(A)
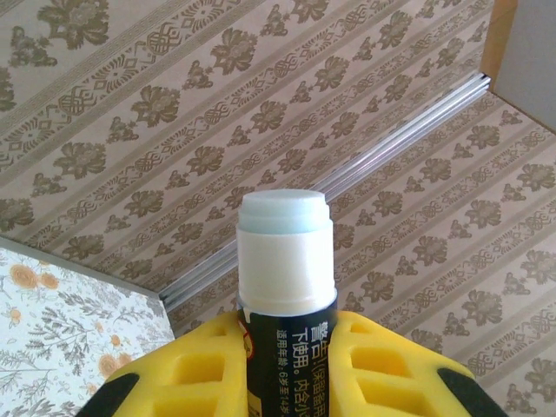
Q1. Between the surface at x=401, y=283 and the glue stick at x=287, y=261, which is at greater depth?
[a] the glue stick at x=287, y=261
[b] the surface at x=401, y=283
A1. [b] the surface at x=401, y=283

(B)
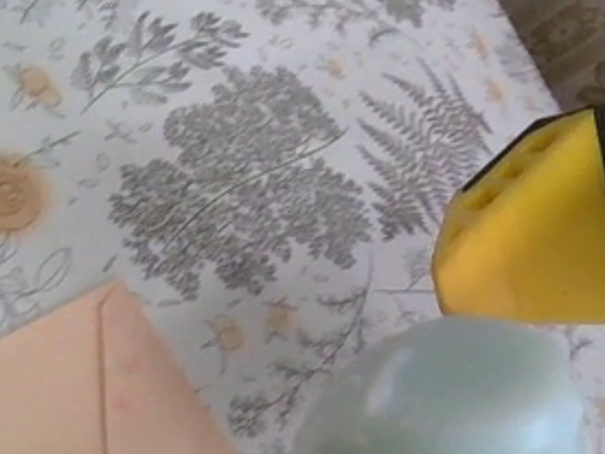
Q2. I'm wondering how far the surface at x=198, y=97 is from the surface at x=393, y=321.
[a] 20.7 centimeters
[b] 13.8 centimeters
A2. [b] 13.8 centimeters

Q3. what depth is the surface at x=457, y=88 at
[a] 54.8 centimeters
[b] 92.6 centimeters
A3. [a] 54.8 centimeters

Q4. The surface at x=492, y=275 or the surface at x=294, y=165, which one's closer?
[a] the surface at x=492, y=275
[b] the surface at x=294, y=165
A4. [a] the surface at x=492, y=275

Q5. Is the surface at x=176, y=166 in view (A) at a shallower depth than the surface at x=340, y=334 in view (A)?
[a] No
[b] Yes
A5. [a] No

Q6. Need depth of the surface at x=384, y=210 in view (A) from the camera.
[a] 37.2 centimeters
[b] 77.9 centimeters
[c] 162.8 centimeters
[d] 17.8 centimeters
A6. [b] 77.9 centimeters

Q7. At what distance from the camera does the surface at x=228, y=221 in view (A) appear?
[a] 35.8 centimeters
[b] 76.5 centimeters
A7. [b] 76.5 centimeters

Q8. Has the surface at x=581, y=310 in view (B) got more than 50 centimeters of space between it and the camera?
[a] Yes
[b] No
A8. [b] No

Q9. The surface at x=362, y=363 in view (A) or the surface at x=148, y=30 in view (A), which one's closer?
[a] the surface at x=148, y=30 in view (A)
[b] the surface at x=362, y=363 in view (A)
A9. [b] the surface at x=362, y=363 in view (A)

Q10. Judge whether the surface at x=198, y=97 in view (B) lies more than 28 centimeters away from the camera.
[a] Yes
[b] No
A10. [a] Yes

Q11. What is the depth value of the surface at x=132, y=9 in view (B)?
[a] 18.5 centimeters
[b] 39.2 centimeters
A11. [b] 39.2 centimeters

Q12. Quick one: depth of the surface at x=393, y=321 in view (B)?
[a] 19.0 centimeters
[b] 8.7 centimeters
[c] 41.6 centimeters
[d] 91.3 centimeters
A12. [c] 41.6 centimeters

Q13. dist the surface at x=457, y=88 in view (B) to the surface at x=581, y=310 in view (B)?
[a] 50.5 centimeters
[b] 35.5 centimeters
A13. [b] 35.5 centimeters

